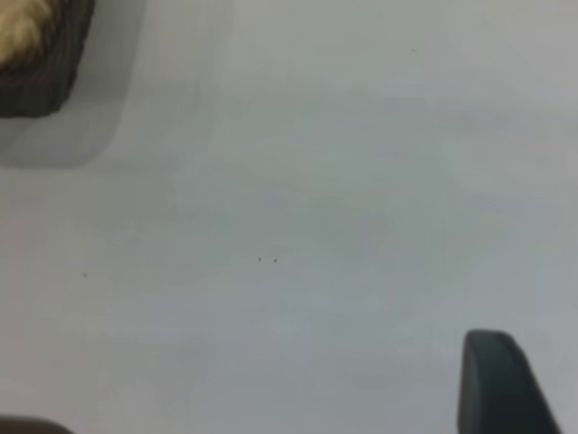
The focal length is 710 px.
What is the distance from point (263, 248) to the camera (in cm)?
44.9

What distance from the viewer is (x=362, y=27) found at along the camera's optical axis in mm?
524

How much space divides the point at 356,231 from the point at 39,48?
0.22 metres

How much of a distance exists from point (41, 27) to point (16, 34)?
15 millimetres

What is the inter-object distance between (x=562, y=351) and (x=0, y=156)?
1.233 feet

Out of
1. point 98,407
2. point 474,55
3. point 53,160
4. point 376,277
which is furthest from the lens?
point 474,55

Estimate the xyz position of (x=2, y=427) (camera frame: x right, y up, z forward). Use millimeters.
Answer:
(-159, -117, 405)

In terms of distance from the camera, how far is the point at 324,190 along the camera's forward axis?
1.532 feet

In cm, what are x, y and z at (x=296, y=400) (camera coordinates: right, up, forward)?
(0.4, -10.5, 41.0)

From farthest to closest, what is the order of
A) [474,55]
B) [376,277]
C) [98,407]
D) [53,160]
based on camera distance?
[474,55], [53,160], [376,277], [98,407]

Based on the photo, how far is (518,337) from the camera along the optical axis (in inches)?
16.72

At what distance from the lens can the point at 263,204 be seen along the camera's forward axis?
1.517 ft

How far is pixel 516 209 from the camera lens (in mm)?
460

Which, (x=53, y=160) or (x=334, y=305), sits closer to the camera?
(x=334, y=305)

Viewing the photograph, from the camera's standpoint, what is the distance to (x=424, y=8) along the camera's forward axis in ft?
1.74

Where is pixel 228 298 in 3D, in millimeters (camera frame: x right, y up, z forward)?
(-37, -50, 435)

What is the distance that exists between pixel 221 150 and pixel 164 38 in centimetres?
10.5

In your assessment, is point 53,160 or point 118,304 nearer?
point 118,304

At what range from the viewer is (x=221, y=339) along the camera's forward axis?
42.4 cm

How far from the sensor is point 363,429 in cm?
40.3

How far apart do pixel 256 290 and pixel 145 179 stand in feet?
0.35

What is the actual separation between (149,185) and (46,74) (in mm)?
100

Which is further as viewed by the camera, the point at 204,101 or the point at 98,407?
the point at 204,101
